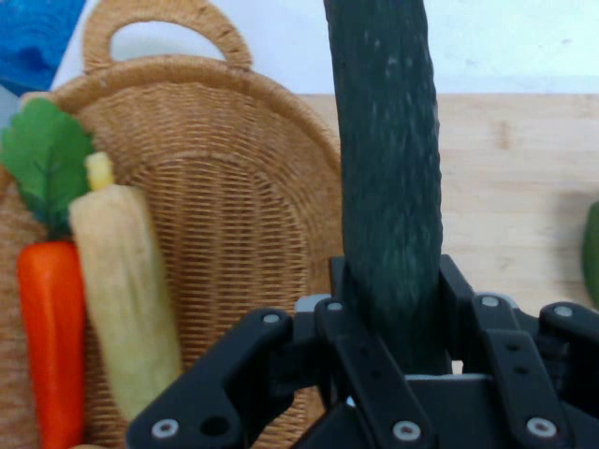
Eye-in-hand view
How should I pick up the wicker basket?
Lift it level, supporting both sides.
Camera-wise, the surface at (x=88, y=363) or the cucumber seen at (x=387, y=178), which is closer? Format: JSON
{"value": "cucumber seen at (x=387, y=178)"}
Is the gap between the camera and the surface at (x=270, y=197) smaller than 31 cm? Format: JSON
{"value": false}
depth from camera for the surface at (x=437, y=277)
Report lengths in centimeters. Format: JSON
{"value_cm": 16.9}
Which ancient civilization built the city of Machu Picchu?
Machu Picchu was built by the Inca.
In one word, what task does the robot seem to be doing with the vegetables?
Sorting
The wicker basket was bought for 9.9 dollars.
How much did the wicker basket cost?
The wicker basket cost 9.9 dollars.
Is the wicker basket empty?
No, it holds vegetables.
